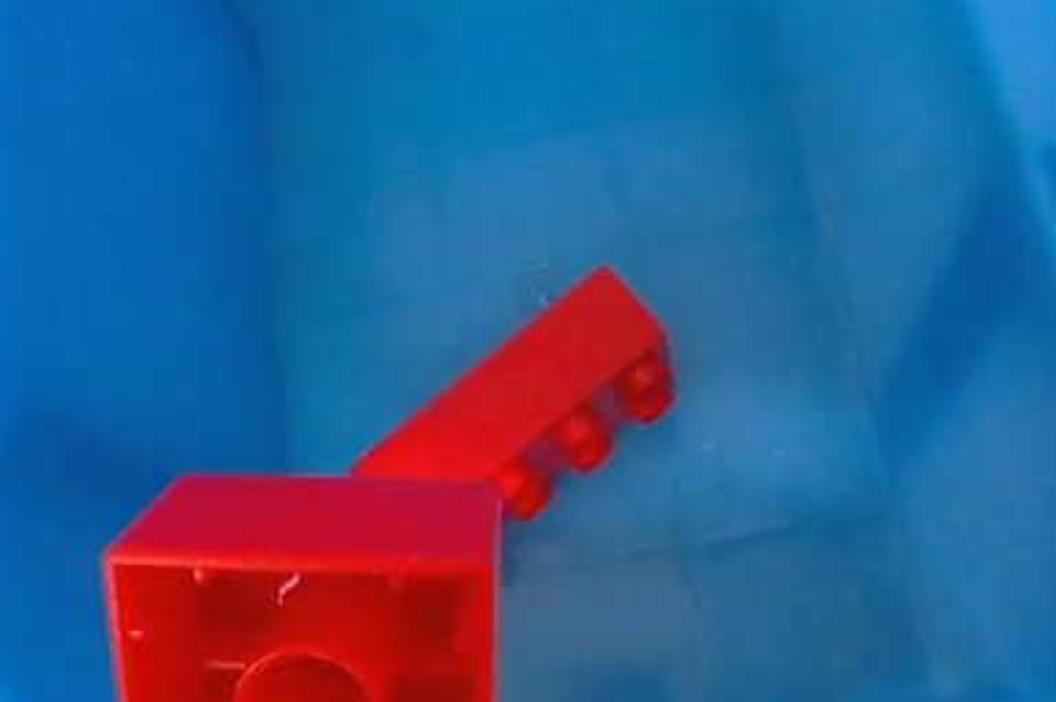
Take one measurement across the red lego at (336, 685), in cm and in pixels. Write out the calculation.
True size ≈ 3.0 cm
Endpoints: (119, 685), (492, 685)
Size in the image = 492 − 119 = 373 px
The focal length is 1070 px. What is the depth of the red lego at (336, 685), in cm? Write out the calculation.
Distance = focal length × true size / size in the image = 1070 × 3.0 / 373 = 8.6 cm
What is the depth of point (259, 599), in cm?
9.1
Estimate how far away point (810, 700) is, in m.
0.205
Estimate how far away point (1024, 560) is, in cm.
13.8
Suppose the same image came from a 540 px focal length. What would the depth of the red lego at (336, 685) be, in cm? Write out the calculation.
Distance = focal length × true size / size in the image = 540 × 3.0 / 373 = 4.3 cm
